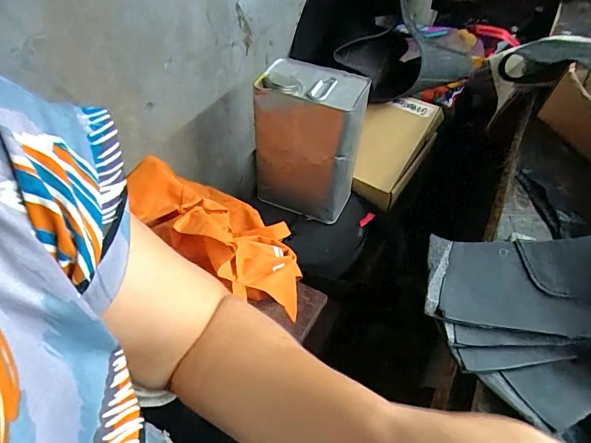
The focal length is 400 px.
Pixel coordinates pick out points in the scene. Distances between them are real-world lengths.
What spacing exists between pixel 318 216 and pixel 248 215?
5.12 inches

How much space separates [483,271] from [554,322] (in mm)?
61

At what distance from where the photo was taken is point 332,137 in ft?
1.909

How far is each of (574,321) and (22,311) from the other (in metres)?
0.353

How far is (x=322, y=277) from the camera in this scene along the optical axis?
637 mm

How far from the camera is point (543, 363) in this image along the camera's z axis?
30.4 centimetres

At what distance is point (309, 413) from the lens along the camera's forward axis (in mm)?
198

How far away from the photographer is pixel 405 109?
767 mm

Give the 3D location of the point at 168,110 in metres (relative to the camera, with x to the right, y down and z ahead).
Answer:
(-0.190, -0.167, 0.601)

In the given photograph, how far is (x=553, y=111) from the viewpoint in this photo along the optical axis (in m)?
0.556

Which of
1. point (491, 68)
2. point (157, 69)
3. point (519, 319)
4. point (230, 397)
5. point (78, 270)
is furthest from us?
point (491, 68)

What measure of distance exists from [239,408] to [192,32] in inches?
19.96

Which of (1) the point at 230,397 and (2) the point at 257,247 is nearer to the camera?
(1) the point at 230,397

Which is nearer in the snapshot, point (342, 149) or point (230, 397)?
point (230, 397)

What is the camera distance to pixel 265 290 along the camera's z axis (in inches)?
18.40

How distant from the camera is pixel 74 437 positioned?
18.7cm

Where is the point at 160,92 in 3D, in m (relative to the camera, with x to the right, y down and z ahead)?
(-0.191, -0.183, 0.571)

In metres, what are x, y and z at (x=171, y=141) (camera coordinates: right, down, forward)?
(-0.198, -0.129, 0.643)

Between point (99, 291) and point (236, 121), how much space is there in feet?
1.940

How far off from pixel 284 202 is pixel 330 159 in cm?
14.2

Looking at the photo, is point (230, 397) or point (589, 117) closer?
point (230, 397)

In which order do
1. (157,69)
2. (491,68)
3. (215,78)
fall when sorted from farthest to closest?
(491,68) > (215,78) > (157,69)

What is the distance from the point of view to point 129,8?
1.608 feet
